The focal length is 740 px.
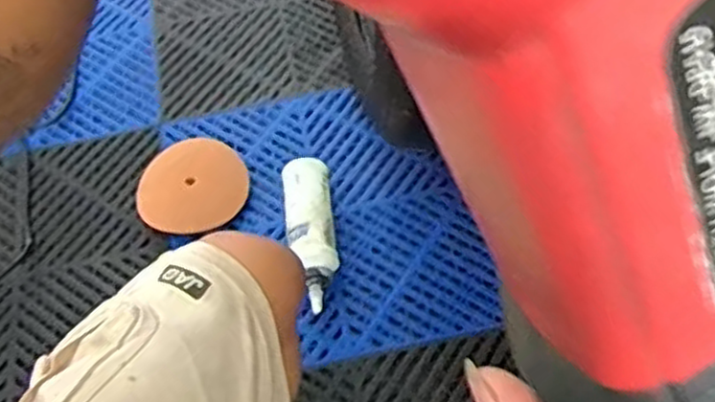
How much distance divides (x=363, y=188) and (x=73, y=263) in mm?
396

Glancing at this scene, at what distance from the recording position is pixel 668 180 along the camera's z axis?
0.10m

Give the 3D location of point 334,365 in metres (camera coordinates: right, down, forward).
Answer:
(-0.026, 0.193, 0.876)

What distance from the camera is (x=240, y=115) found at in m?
1.08

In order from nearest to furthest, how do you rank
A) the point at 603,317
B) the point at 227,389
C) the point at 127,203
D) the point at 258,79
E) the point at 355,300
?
the point at 603,317, the point at 227,389, the point at 355,300, the point at 127,203, the point at 258,79

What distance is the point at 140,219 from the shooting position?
3.271 feet

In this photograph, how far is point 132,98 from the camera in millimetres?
1118

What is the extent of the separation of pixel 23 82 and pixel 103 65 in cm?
96.0

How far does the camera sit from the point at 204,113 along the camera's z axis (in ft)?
3.63

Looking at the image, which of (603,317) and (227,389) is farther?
(227,389)

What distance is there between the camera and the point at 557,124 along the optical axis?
0.09 metres

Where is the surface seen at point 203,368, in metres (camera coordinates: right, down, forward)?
(-0.107, 0.117, 0.518)

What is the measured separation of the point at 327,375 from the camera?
869 mm

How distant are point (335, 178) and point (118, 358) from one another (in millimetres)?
535

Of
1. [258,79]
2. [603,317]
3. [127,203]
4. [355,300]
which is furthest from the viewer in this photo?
[258,79]

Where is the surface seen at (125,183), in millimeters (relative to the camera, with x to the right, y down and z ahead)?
(-321, -25, 1029)

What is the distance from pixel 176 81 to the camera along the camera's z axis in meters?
1.14

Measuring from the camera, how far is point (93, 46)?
1.16 meters

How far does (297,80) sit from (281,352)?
0.62m

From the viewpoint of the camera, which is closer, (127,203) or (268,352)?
(268,352)

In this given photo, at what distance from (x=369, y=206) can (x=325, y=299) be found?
5.62 inches

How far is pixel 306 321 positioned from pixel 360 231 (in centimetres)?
14.1

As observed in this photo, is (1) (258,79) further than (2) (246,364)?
Yes
